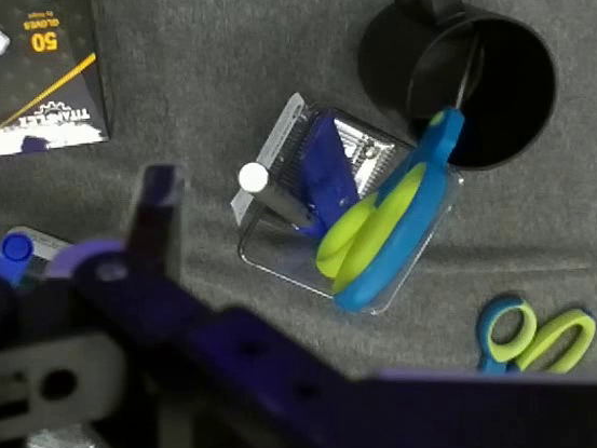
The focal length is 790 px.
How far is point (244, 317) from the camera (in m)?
0.097
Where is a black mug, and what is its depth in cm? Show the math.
Location: (476, 51)
Endpoints: (378, 15), (539, 131)
Span in pixels = √((539 - 378)² + (131 - 15)²) = 198 px
Real span ≈ 11.6 cm
Depth = focal length · real span / span in pixels = 790 · 11.6 / 198 = 46.3 cm
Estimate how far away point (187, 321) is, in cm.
9.7
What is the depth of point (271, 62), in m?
0.491
